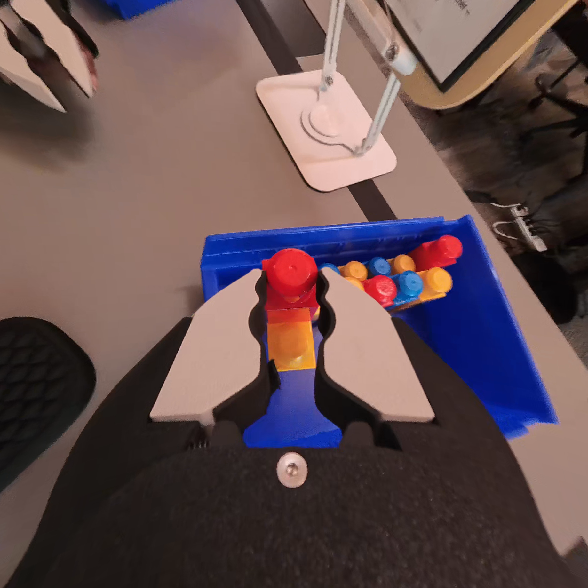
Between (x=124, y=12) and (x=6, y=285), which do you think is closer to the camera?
(x=6, y=285)

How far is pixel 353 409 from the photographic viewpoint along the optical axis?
67 millimetres

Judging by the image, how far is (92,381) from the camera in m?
0.257

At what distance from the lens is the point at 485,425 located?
62 millimetres

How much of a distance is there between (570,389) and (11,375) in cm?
65.9

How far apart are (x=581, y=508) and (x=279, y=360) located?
1.497 feet

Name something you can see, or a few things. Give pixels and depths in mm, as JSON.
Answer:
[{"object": "bin", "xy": [483, 348], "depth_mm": 283}, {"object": "red-and-orange steps", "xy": [292, 314], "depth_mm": 155}]

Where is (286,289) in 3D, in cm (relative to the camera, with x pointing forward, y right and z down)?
(12.8, -0.4, -0.2)

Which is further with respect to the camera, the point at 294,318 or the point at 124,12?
the point at 124,12

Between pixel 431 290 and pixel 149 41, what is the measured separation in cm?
54.6

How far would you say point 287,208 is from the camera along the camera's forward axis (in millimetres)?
358

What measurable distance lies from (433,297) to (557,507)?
0.316 metres

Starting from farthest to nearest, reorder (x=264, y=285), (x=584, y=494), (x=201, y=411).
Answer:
(x=584, y=494) > (x=264, y=285) > (x=201, y=411)

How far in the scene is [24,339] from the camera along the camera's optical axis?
0.244 m

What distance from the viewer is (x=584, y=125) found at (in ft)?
4.938

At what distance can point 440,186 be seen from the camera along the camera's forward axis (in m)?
0.418

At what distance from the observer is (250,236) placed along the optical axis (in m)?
0.227

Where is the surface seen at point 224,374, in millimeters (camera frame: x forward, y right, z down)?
(73, -20, 23)
